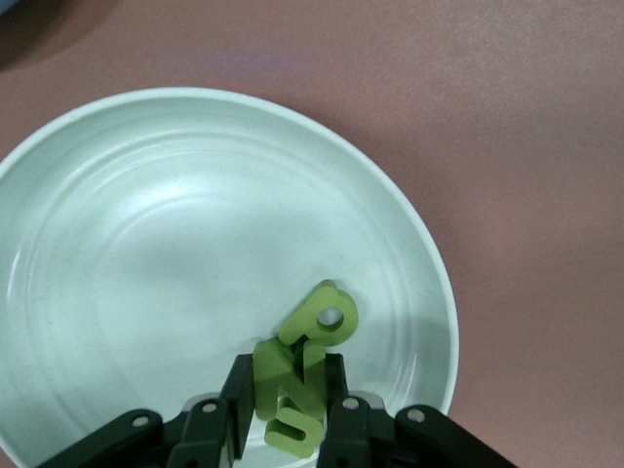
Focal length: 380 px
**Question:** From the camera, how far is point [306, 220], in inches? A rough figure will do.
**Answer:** 6 in

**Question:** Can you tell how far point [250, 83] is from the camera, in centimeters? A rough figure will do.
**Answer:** 15 cm

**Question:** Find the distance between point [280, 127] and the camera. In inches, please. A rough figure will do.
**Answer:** 5 in

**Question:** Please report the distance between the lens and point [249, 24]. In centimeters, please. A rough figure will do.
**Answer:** 15 cm

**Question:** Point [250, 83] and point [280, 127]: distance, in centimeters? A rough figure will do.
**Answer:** 3 cm

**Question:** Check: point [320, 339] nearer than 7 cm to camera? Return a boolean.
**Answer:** false

